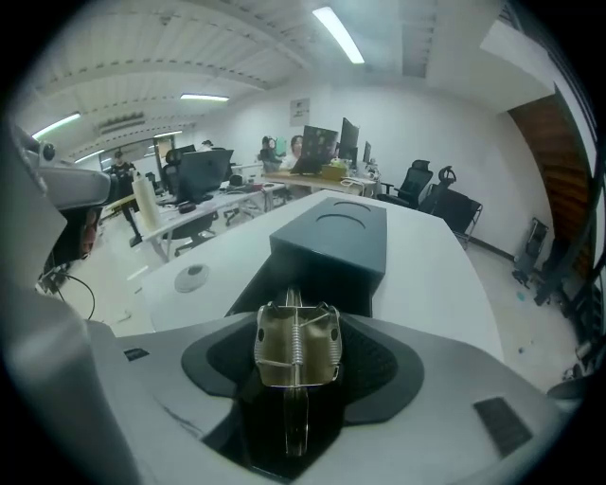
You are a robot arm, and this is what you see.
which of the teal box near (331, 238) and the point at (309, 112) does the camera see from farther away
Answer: point at (309, 112)
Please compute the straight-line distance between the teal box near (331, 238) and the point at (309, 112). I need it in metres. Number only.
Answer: 3.839
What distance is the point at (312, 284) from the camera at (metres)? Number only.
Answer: 0.202
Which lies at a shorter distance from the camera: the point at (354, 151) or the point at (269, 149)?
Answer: point at (354, 151)
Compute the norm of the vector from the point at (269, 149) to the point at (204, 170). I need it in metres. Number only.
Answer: 1.851
